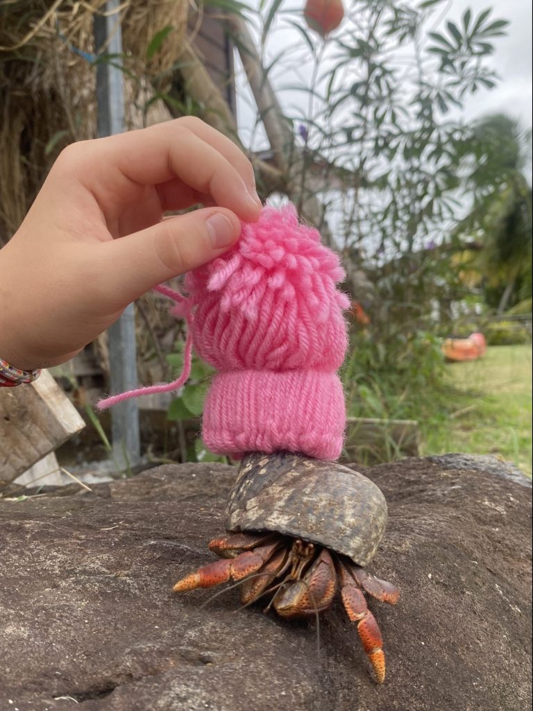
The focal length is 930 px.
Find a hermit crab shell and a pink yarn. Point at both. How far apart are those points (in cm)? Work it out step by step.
Hermit crab shell: pixel (308, 503), depth ≈ 38.0 cm
Pink yarn: pixel (268, 341), depth ≈ 39.8 cm
Gap across the image ≈ 6.9 cm
Depth gap = 39.8 − 38.0 = 1.8 cm
Straight-line distance = √(gap across the image² + depth gap²) = √(6.9² + 1.8²) = 7.1 cm
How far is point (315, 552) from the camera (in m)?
0.385
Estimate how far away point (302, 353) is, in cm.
40.1
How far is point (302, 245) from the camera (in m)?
0.410
